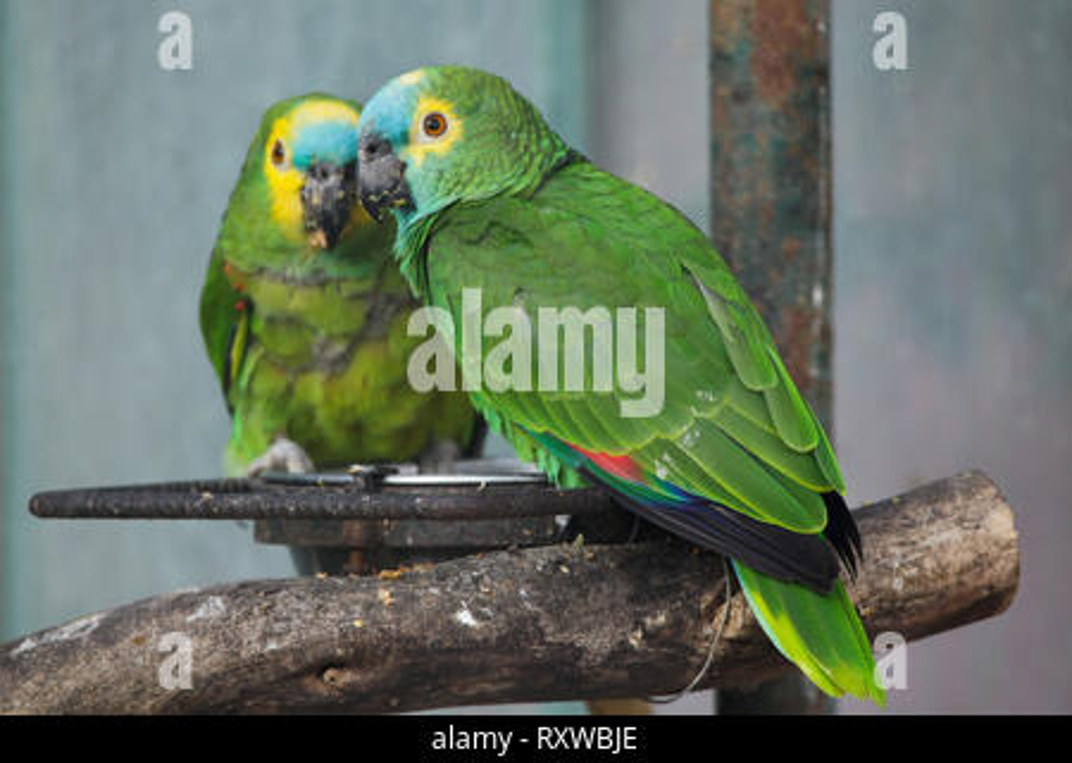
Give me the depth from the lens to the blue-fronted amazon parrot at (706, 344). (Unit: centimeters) Approximately 78.9 cm.
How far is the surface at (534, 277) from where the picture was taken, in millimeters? The depth is 804 mm.
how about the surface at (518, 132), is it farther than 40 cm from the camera yes
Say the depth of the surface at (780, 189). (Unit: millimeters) Its depth is about 975 mm.
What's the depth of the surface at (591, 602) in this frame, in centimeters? The camera is 76.0 cm from the surface at (591, 602).
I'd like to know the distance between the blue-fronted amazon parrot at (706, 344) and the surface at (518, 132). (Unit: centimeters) 15.4 cm
